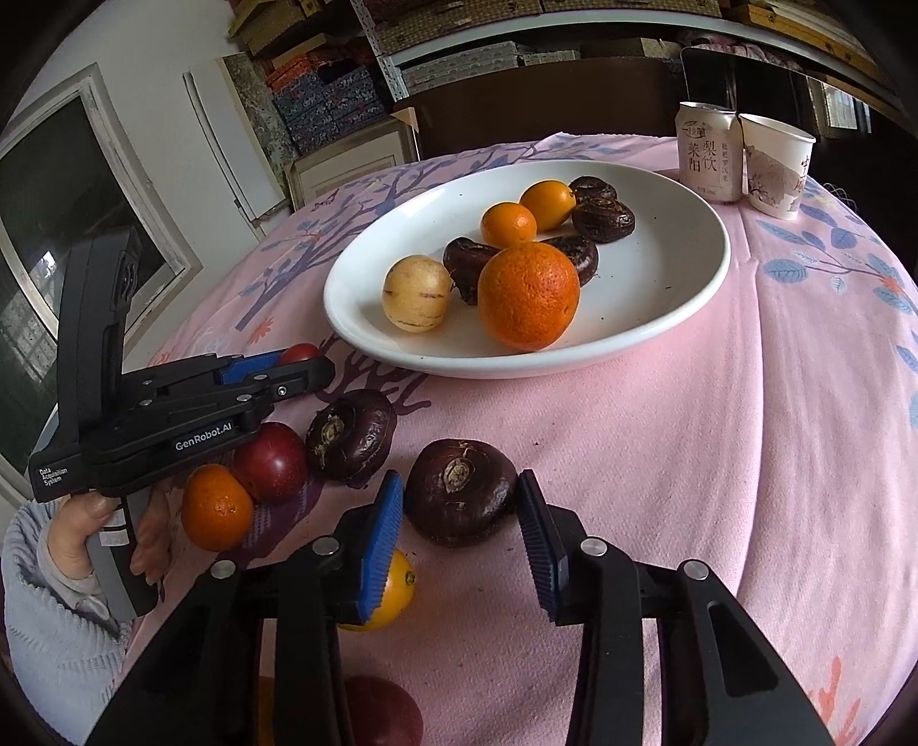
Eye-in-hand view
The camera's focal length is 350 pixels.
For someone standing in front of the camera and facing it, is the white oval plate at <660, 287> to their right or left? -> left
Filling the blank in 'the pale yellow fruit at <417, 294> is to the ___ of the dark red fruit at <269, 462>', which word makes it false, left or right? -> left
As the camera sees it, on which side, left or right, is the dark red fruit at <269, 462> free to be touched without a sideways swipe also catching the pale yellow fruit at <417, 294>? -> left
